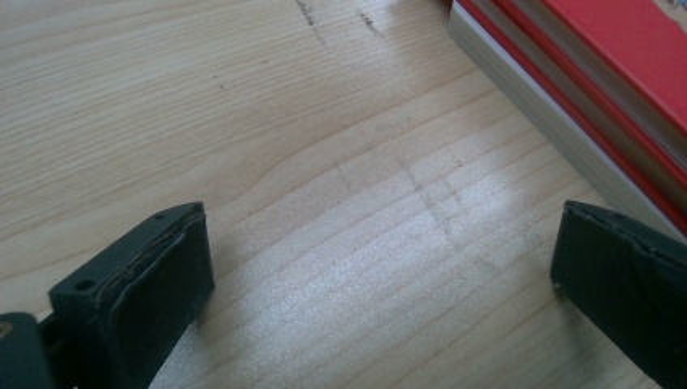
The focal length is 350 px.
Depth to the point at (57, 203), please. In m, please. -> It's about 0.109 meters away.
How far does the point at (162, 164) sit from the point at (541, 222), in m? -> About 0.120 meters.
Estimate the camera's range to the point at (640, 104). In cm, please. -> Estimated at 8.6 centimeters.
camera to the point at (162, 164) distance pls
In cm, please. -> Close to 11.5 centimeters.
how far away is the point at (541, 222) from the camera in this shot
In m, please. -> Looks like 0.104 meters.
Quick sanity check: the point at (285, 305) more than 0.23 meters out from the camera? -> no
